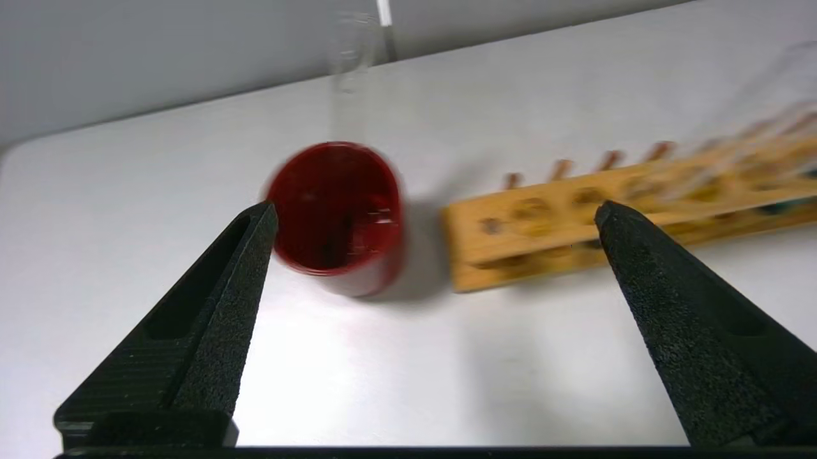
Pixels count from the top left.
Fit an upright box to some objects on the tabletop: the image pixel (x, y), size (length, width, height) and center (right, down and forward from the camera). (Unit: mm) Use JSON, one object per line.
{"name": "red cup", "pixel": [338, 206], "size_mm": [81, 76, 90], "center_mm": [-39, 2, 271]}

